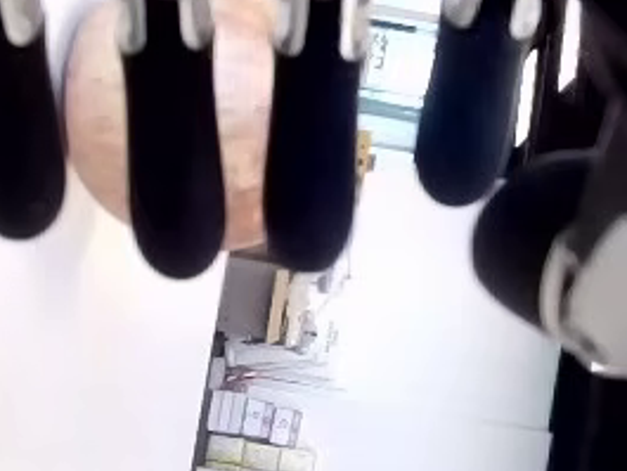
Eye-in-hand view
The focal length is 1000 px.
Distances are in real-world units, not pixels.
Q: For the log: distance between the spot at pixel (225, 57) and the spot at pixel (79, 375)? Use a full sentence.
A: The spot at pixel (225, 57) and the spot at pixel (79, 375) are 0.5 feet apart.
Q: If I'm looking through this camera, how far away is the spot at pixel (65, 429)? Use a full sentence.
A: The spot at pixel (65, 429) has a depth from the camera of 1.1 feet.
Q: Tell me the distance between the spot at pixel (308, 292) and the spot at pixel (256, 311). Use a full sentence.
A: The spot at pixel (308, 292) and the spot at pixel (256, 311) are 1.1 feet apart.
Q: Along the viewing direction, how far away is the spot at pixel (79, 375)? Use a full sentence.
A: In this image, the depth of the spot at pixel (79, 375) is roughly 1.1 feet.
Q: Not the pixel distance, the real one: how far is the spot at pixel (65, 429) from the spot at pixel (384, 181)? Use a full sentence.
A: The distance separating the spot at pixel (65, 429) and the spot at pixel (384, 181) is roughly 17.3 feet.
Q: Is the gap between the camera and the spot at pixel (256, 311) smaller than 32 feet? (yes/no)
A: yes
